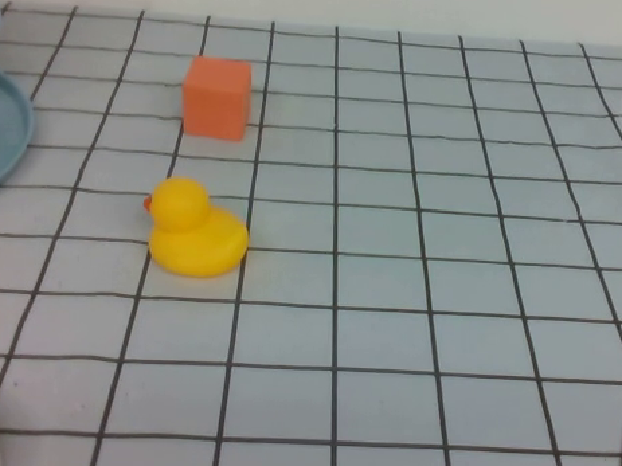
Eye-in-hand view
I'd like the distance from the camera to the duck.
38.5 cm
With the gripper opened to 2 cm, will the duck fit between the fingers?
no
